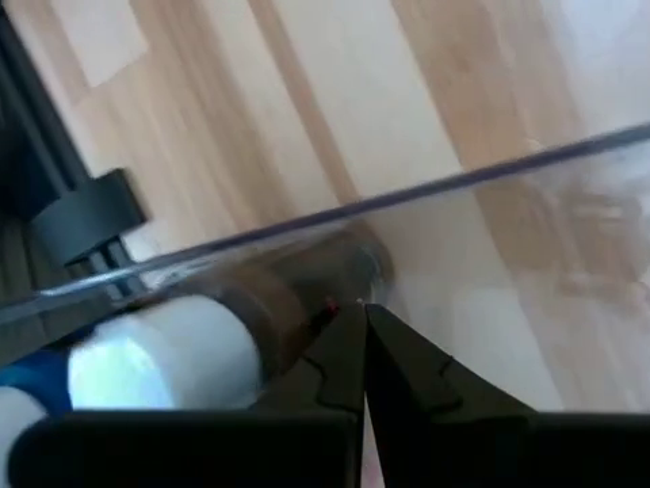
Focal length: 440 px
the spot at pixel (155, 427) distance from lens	34 mm
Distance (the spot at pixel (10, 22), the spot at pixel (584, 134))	226 mm
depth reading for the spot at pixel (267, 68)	157 mm
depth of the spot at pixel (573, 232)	140 mm
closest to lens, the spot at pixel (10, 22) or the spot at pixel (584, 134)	the spot at pixel (584, 134)
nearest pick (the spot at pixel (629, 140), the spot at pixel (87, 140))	the spot at pixel (629, 140)
